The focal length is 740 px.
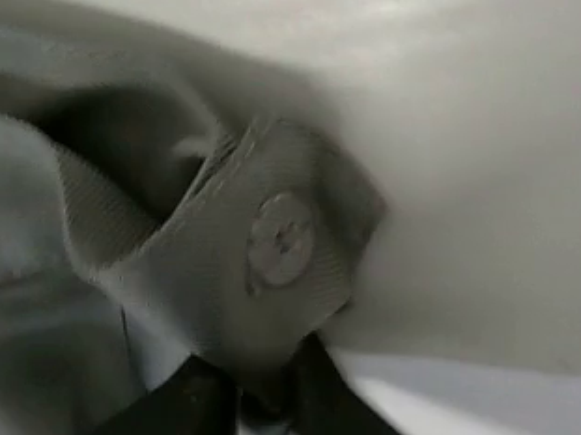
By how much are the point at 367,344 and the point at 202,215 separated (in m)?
0.054

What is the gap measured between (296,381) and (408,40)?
0.054m

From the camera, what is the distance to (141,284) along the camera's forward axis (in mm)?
113

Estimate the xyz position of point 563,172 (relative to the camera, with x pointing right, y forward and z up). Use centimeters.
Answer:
(4.1, 10.9, 0.7)

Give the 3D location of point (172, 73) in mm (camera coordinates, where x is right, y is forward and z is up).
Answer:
(-20, 127, 25)

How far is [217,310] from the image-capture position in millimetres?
121

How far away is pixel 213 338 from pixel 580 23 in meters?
0.072

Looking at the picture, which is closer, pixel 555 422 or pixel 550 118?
pixel 550 118

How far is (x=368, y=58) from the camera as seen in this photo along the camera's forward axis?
11.3 cm

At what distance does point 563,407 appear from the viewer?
0.451 ft

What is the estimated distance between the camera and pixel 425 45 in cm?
10.8

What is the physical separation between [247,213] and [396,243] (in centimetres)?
2.9

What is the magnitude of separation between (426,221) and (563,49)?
39 millimetres

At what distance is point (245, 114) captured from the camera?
13.1 cm

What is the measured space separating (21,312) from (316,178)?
3.42 inches

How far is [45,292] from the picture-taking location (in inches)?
6.72

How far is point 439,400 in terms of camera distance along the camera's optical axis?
0.153m

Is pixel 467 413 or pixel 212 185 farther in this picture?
pixel 467 413

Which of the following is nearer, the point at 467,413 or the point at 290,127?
the point at 290,127

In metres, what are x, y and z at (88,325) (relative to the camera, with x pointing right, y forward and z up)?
(-0.048, 0.173, -0.026)

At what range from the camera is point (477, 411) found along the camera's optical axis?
0.150 m
